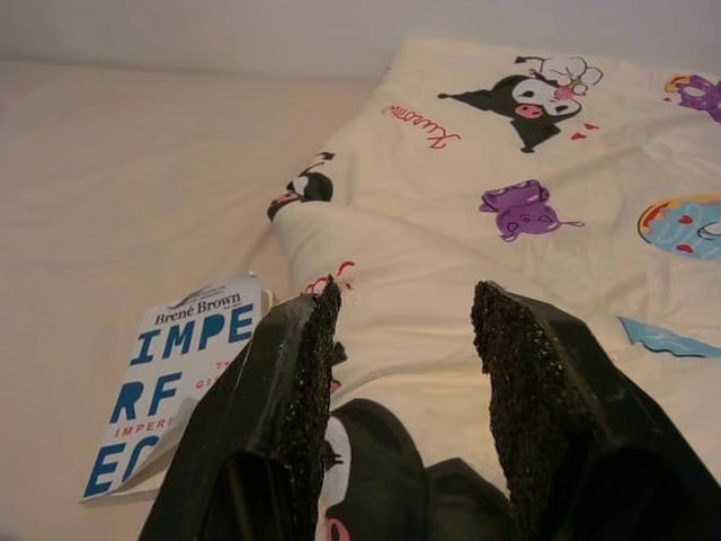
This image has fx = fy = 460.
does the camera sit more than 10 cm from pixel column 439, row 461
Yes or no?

Yes.

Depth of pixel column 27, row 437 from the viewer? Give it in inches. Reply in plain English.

The estimated depth of pixel column 27, row 437 from the camera is 15.9 in.

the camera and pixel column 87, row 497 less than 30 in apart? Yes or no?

Yes.

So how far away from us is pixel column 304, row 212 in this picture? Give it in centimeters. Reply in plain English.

The z-distance from the camera to pixel column 304, row 212 is 44.4 cm.

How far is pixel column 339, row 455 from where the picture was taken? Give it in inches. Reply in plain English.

Measured from the camera, pixel column 339, row 455 is 10.4 in away.

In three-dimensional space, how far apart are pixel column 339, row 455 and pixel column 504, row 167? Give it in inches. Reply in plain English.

Straight-line distance, pixel column 339, row 455 to pixel column 504, row 167: 17.3 in.

